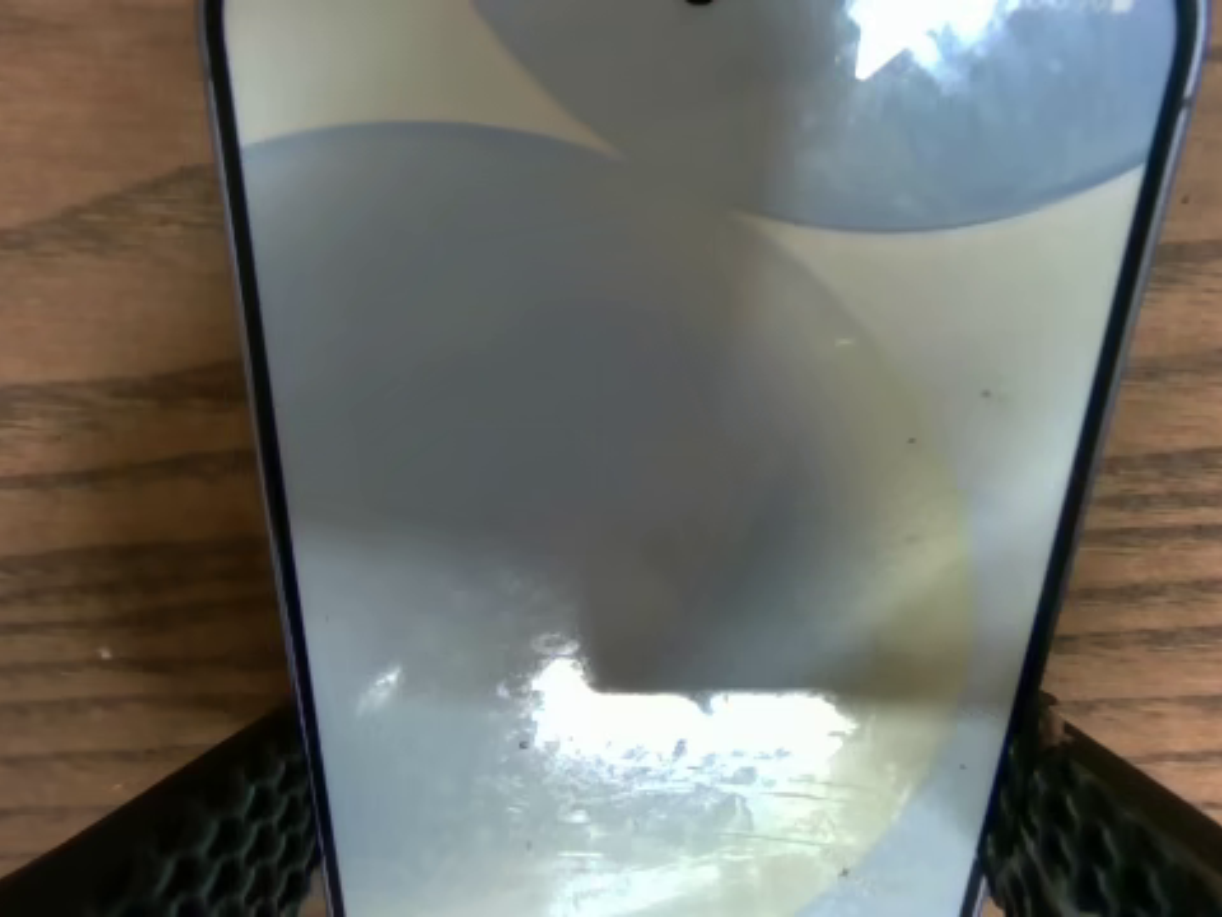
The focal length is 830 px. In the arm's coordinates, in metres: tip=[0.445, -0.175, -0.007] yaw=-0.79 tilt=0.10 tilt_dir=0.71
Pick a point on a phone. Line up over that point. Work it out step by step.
Phone: pixel (691, 258)
Where the gripper would land: (625, 753)
Offset right in the picture: about 0.005 m
Offset up in the picture: about 0.057 m
Picture right, in the arm's axes = (cos(yaw), sin(yaw)) = (cos(-0.79), sin(-0.79)) = (0.704, -0.710)
Picture up, in the arm's axes = (-sin(yaw), cos(yaw)) = (0.710, 0.704)
Move = offset right * picture right + offset up * picture up = 0.005 * (0.704, -0.710) + 0.057 * (0.710, 0.704) = (0.044, 0.037) m
Target = tip + move = (0.445, -0.175) + (0.044, 0.037) = (0.489, -0.138) m
Length of the move = sqrt(0.044^2 + 0.037^2) = 0.057 m
Lined up before the move (within 0.02 m)? 0.057 >= 0.02, so no
